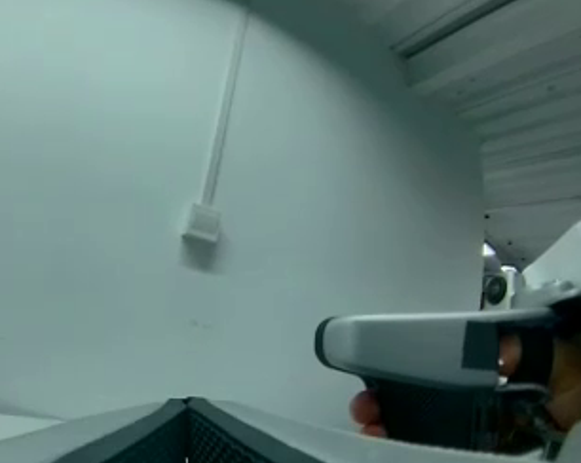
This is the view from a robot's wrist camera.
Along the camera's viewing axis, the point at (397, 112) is 1415 mm out.
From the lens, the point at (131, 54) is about 663 mm away.
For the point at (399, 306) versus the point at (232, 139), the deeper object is the point at (399, 306).
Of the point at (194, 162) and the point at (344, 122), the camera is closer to the point at (194, 162).
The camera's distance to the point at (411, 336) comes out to 124 mm.
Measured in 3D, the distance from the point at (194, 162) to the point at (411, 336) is 735 mm.
